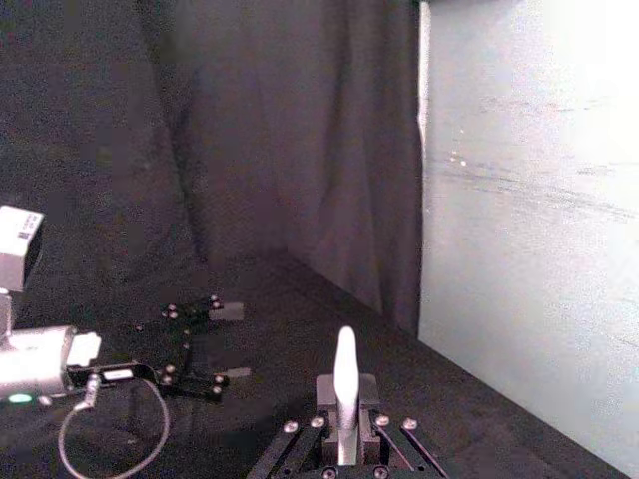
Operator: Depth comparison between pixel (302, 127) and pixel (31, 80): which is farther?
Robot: Pixel (302, 127).
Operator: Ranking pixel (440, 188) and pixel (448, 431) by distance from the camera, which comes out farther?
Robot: Pixel (440, 188).
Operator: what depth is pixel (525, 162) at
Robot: 26.0 inches.
